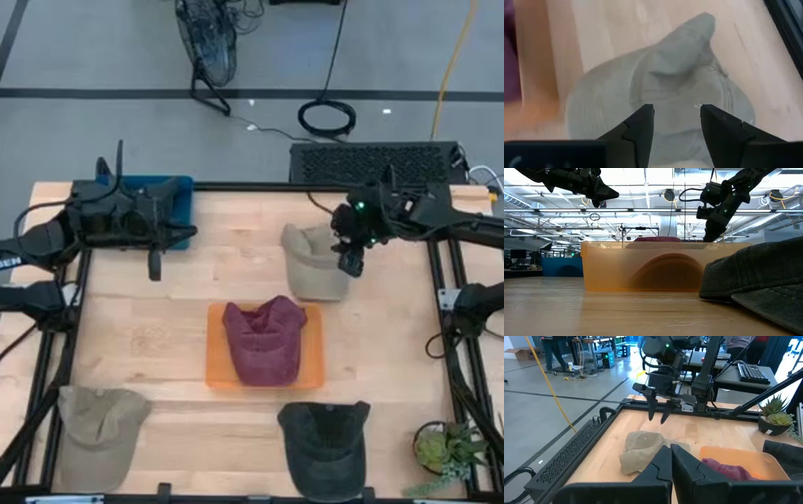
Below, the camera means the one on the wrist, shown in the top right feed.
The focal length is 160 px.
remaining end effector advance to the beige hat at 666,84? 8.8 cm
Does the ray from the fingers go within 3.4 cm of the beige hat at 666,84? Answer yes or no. Yes
